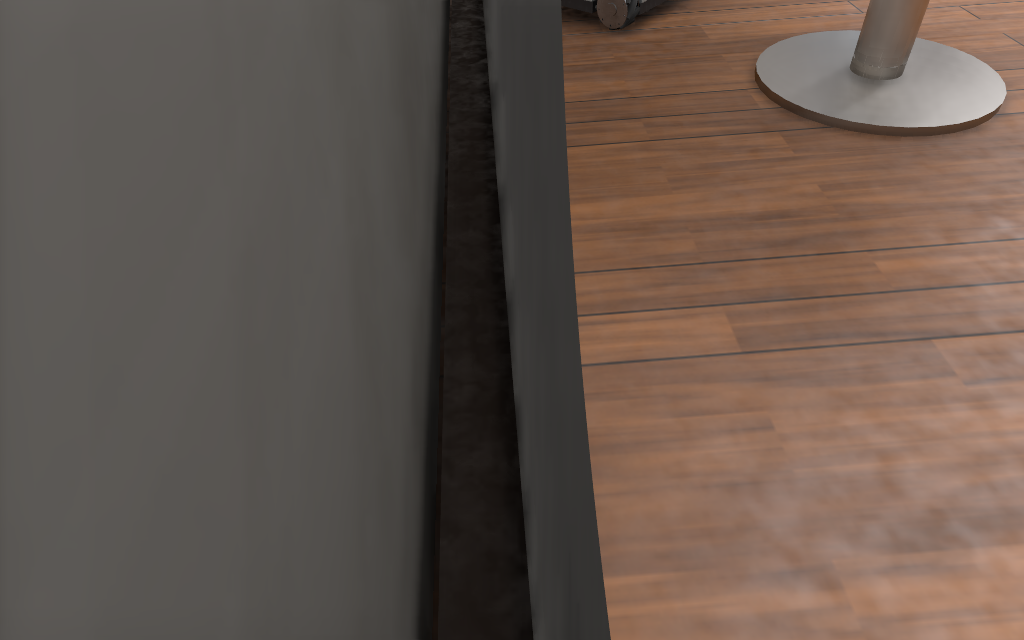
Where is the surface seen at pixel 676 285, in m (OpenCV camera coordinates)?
(0.280, -0.059, 1.116)

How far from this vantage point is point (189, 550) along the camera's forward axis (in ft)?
0.695

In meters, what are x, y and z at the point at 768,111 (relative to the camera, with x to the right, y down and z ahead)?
(0.605, -0.492, 1.546)

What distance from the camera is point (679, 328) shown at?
104.1 cm

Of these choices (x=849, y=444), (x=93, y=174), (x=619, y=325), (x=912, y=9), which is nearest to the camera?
(x=93, y=174)

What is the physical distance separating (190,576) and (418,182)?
757 millimetres

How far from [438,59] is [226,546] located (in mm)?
1411

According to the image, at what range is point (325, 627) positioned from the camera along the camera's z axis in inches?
13.63

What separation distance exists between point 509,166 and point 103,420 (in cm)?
14.1

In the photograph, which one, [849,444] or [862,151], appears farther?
[862,151]

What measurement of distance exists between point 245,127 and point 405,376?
0.410 meters

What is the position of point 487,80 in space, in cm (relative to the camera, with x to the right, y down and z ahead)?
(-5.7, -55.3, 151.2)

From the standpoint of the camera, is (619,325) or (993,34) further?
(993,34)

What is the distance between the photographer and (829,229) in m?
1.207

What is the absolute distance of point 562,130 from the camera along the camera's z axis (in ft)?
0.066

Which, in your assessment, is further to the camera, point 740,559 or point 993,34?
point 993,34

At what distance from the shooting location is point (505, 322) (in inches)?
36.49

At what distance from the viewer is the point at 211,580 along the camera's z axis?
0.225 meters

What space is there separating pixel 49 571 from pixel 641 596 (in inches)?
27.14

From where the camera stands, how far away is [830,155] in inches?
54.78

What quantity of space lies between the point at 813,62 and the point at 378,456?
1633 millimetres

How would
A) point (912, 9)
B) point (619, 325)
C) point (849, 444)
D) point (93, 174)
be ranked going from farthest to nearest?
point (912, 9)
point (619, 325)
point (849, 444)
point (93, 174)

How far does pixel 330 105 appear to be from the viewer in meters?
0.445
